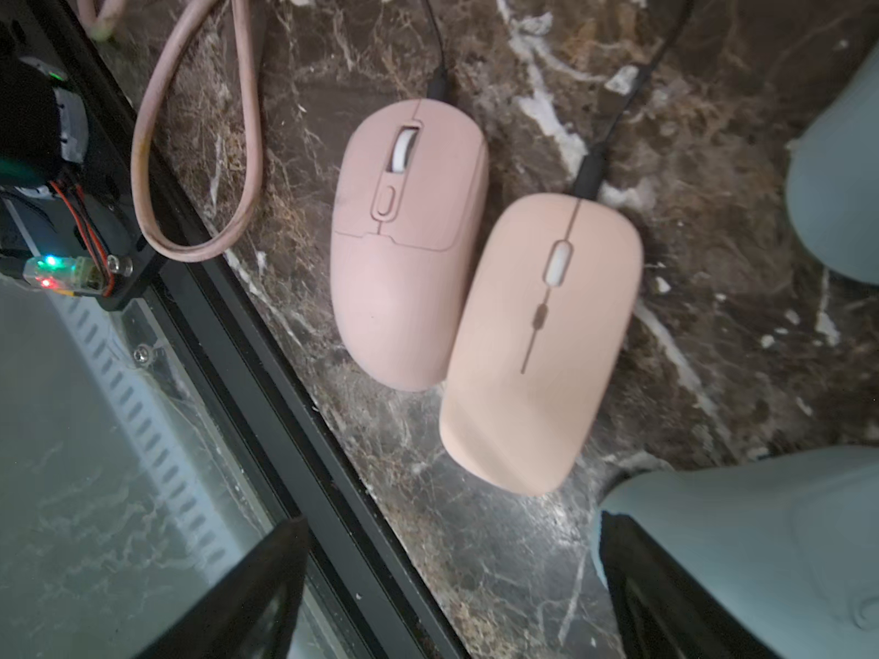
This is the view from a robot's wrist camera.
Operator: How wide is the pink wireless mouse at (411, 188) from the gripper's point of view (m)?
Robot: 0.054 m
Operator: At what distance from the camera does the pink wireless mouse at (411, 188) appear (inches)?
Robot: 5.2 in
